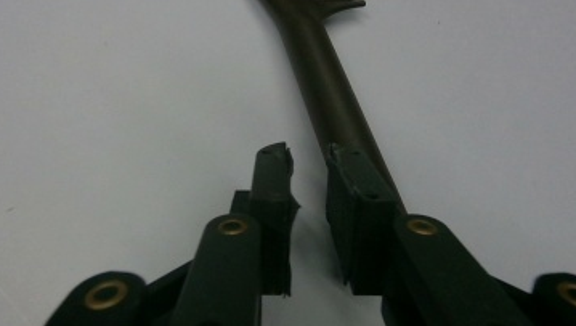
**If I drew a straight line from the surface at <528, 225> to the surface at <8, 175>, how long would it be?
(a) 186 millimetres
(b) 60 millimetres
(c) 87 millimetres
(d) 127 millimetres**
(a) 186 millimetres

**As seen in the photo, which lies farther from the camera: the surface at <528, 225> or the surface at <366, 248>?
(a) the surface at <528, 225>
(b) the surface at <366, 248>**
(a) the surface at <528, 225>

**Looking at this photo, is the surface at <408, 10> or the comb seen at <321, 65> farther from where the picture was taken?
(a) the comb seen at <321, 65>
(b) the surface at <408, 10>**
(b) the surface at <408, 10>

**Which has the lower depth value, the surface at <477, 169> or the surface at <8, 175>?
(a) the surface at <8, 175>
(b) the surface at <477, 169>**
(a) the surface at <8, 175>

